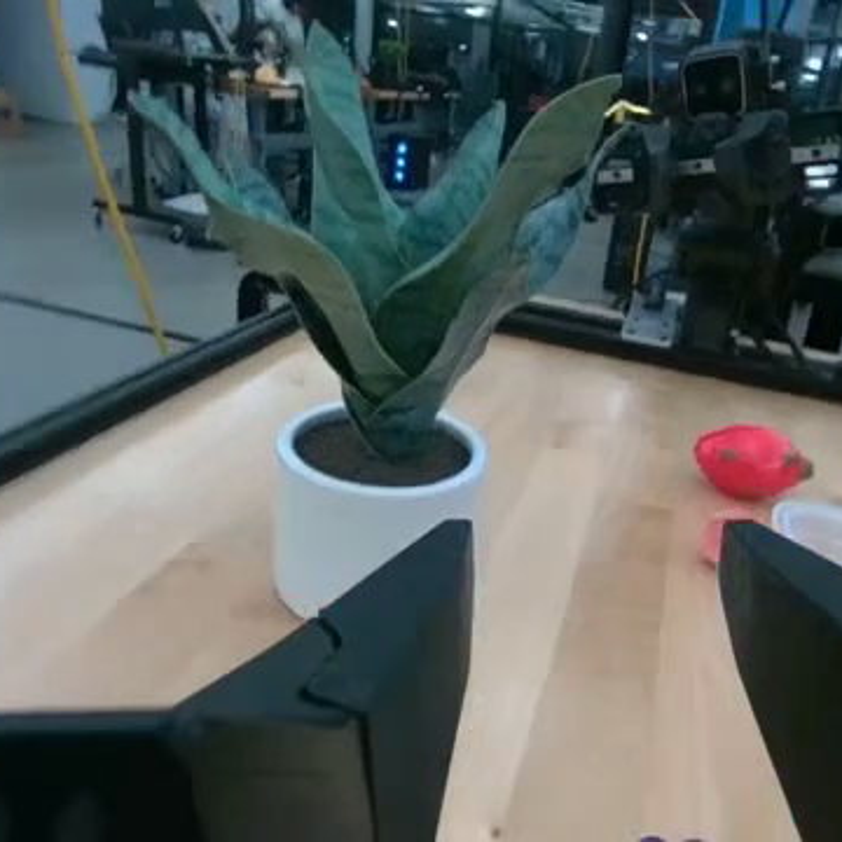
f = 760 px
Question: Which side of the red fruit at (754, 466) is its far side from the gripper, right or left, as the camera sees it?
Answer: Right.

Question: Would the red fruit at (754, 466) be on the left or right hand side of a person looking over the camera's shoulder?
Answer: Right.

